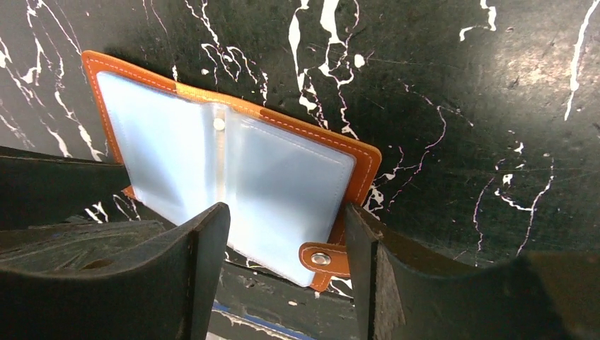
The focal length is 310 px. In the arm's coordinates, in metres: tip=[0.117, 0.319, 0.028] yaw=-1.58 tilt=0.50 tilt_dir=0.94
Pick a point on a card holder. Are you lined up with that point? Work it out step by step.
Card holder: at (209, 149)
Spot straight below the gripper: (290, 200)
Offset right in the image ≈ -0.046 m
Offset up in the image ≈ 0.020 m
Image right, in the arm's axes = (cos(yaw), sin(yaw)) = (cos(-1.58), sin(-1.58)) = (-0.009, -1.000)
Image up, in the arm's axes = (-sin(yaw), cos(yaw)) = (1.000, -0.009)
Move = offset right × image right + offset up × image up = -0.046 × (-0.009, -1.000) + 0.020 × (1.000, -0.009) = (0.020, 0.046) m
New position = tip + move = (0.117, 0.319) + (0.020, 0.046) = (0.137, 0.365) m
Length of the move = √(0.020² + 0.046²) = 0.050 m
Lined up (within 0.02 m)? 0.050 ≥ 0.02, so no
